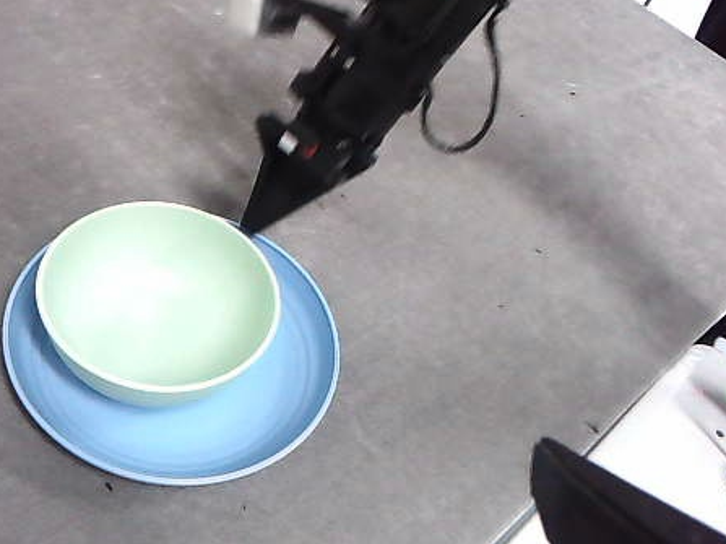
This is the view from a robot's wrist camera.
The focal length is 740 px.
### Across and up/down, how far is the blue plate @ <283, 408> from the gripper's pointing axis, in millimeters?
It's 12 mm to the right and 155 mm down.

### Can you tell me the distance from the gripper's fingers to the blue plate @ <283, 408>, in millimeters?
328 mm, roughly.

